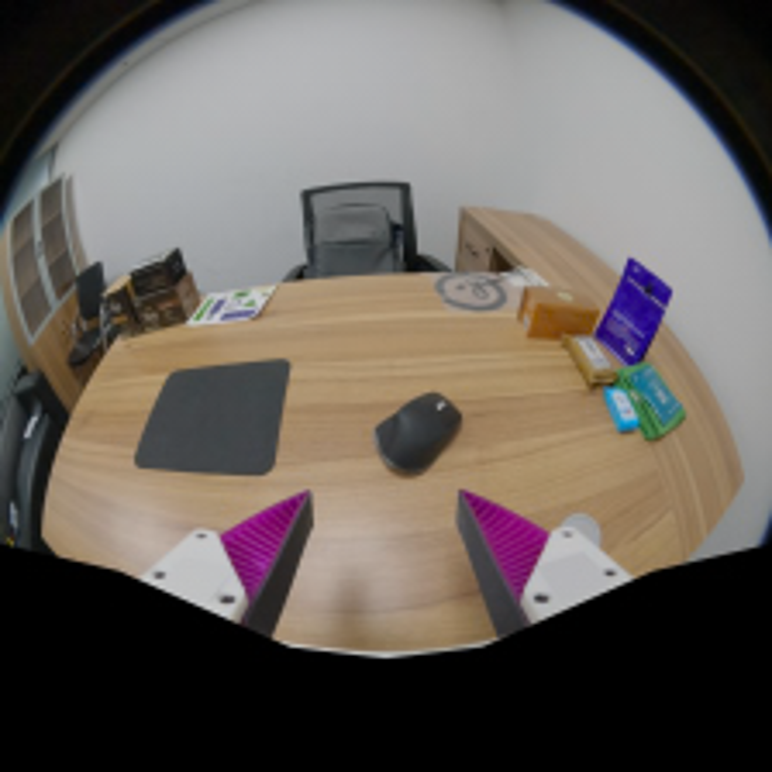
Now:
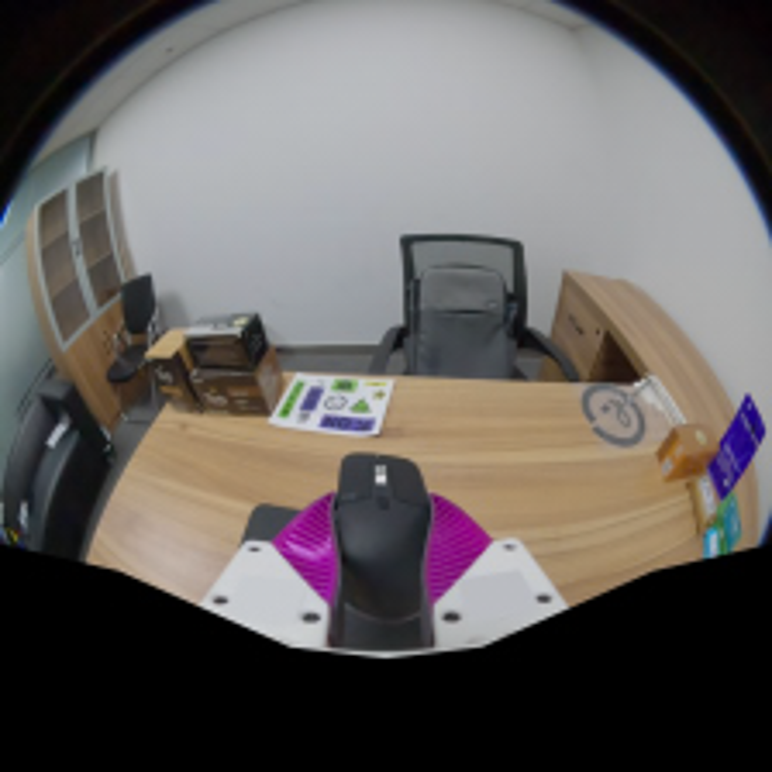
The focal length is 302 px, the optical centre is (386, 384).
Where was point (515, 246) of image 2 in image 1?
[404, 187]
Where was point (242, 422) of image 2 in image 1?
[169, 330]
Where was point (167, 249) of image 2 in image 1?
[114, 237]
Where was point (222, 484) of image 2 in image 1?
[150, 368]
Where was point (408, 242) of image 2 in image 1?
[308, 195]
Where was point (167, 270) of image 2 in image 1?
[115, 256]
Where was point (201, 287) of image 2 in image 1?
hidden
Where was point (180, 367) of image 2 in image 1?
[127, 297]
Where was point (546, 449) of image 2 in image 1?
[390, 312]
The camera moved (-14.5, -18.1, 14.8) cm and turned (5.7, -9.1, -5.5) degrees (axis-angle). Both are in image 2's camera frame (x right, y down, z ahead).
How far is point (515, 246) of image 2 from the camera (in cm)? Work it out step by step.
In image 1: (404, 187)
Lens distortion: too large to triangulate
Depth ≈ 89.1 cm
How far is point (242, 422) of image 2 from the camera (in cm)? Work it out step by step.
In image 1: (169, 330)
Lens distortion: too large to triangulate
Depth ≈ 50.8 cm
